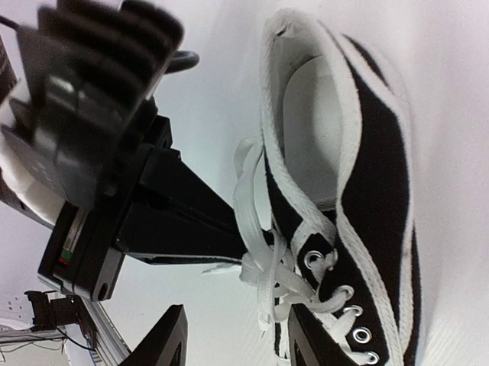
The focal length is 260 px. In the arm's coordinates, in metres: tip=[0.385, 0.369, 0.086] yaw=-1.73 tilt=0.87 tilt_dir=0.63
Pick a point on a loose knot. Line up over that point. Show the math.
Loose knot: at (267, 267)
Spot straight below the gripper: (261, 305)
Error right in the picture ≈ 0.003 m
Error up in the picture ≈ 0.018 m
Picture right, in the arm's axes = (cos(yaw), sin(yaw)) = (cos(-1.73), sin(-1.73)) = (-0.159, -0.987)
Picture up, in the arm's axes = (-sin(yaw), cos(yaw)) = (0.987, -0.159)
Move = error right × picture right + error up × picture up = 0.003 × (-0.159, -0.987) + 0.018 × (0.987, -0.159) = (0.017, -0.006) m
Target = tip + move = (0.385, 0.369) + (0.017, -0.006) = (0.402, 0.363) m
Distance to move = √(0.017² + (-0.006)²) = 0.018 m
Already lined up (within 0.02 m)? 0.018 < 0.02, so yes
